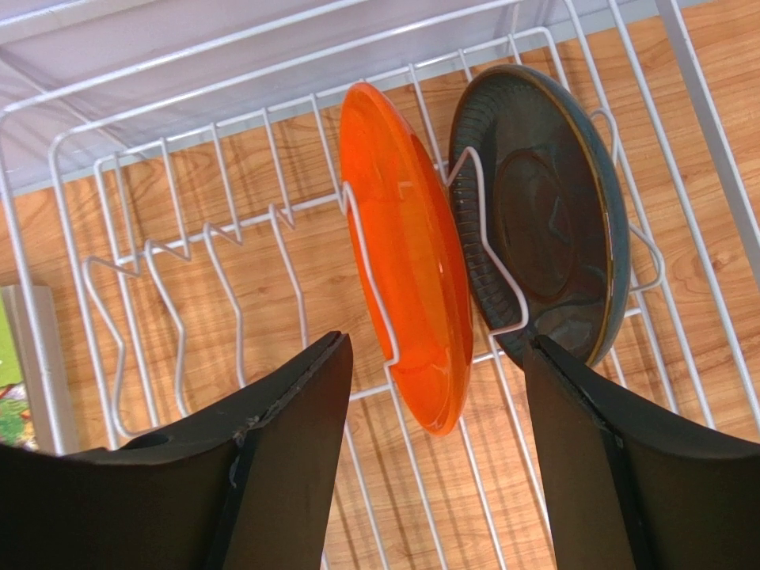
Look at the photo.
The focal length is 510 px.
The straight-line distance between the gripper tips and the dark teal-black round plate near column 552, row 191 is 3.4 inches.
Horizontally, the orange round plate near column 404, row 207 is offset from the gripper to the left.
